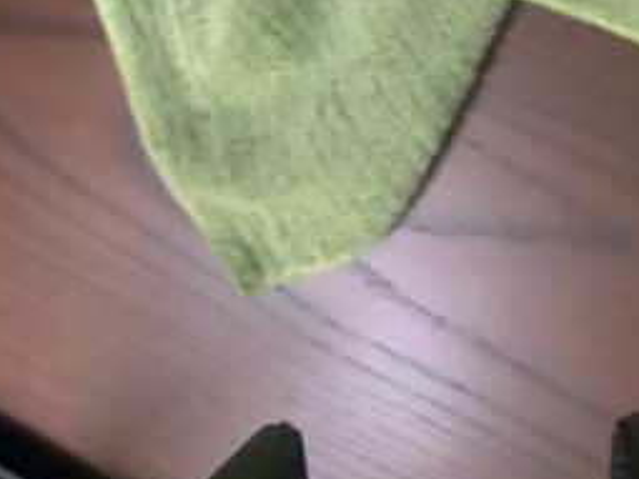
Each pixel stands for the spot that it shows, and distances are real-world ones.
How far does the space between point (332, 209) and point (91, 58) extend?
11.9 centimetres

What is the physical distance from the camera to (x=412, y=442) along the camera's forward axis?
320 millimetres

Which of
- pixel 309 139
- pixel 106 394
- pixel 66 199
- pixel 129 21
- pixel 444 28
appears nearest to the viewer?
pixel 444 28

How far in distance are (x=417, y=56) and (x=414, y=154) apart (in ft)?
0.108

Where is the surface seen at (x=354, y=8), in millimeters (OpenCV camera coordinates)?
(12, -76, 266)

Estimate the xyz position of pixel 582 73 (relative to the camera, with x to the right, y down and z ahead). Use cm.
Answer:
(8.5, -5.3, 24.9)

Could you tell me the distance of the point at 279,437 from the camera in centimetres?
9.1

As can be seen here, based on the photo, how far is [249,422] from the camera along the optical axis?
0.351m

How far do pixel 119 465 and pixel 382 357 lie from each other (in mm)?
148

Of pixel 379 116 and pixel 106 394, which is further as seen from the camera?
pixel 106 394

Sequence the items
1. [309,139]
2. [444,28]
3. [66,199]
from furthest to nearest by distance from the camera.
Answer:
[66,199] → [309,139] → [444,28]

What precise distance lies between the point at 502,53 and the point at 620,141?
4.8cm

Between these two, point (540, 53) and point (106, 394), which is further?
point (106, 394)

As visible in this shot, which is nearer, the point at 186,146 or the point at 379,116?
the point at 379,116

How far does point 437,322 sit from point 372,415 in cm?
5.0

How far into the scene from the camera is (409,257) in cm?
29.6

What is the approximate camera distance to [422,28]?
0.836 feet

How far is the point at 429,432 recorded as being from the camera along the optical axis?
31.5 centimetres

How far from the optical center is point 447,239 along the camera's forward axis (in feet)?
0.943

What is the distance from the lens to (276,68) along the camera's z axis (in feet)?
0.935

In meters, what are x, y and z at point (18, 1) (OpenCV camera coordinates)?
(-0.117, -0.095, 0.336)

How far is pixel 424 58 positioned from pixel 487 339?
10.5cm

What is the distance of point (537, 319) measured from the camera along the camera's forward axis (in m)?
0.282
